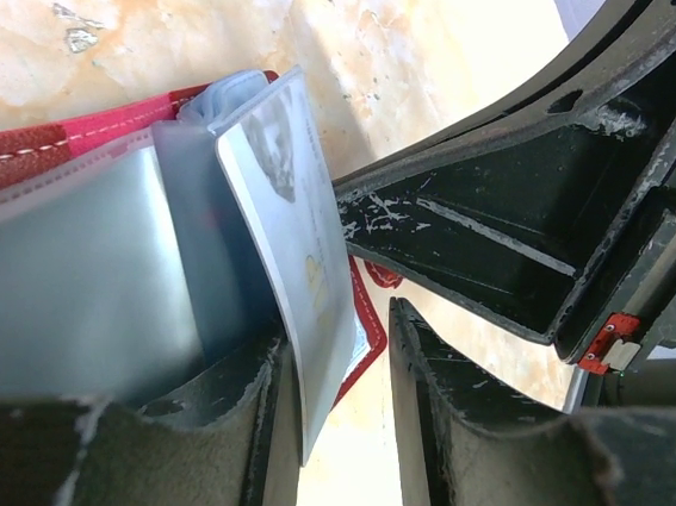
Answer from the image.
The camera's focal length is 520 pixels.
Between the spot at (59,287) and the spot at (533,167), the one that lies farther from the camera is the spot at (533,167).
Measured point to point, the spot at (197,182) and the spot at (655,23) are 110 millimetres apart.
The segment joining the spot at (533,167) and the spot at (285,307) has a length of 76 millimetres.
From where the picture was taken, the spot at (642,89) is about 118 millimetres away.
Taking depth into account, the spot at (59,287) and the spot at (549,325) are 122 millimetres apart.
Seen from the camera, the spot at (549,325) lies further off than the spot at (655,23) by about 29 millimetres.
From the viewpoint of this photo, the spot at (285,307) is 114 millimetres away.
